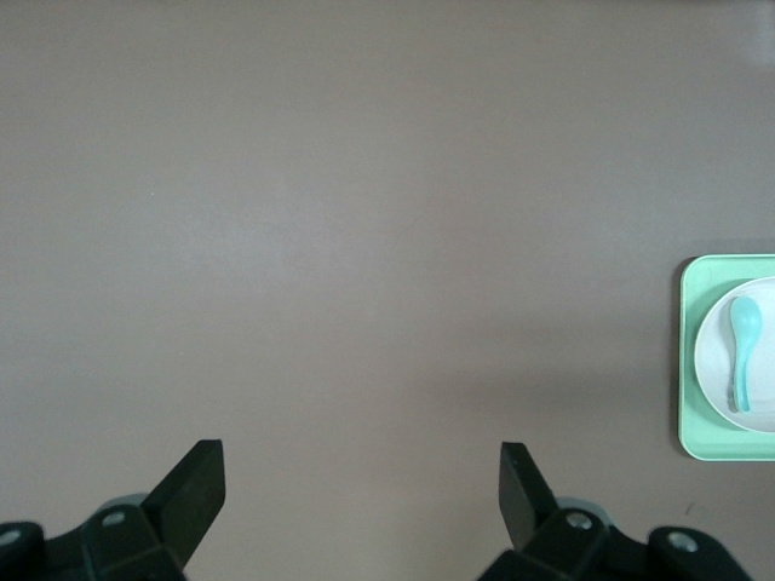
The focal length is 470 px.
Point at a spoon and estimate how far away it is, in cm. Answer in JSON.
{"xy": [744, 311], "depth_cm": 59.1}
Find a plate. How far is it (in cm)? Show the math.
Position in the image: (715, 347)
Endpoints: (734, 288), (734, 423)
Span in pixels = 423 - 288 = 135 px
True span ~ 17.3 cm
Depth = focal length * true span / span in pixels = 470 * 17.3 / 135 = 60.2 cm
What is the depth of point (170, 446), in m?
0.625
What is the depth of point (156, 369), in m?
0.621
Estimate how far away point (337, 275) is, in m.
0.610
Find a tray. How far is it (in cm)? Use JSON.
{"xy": [709, 436], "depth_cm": 60.3}
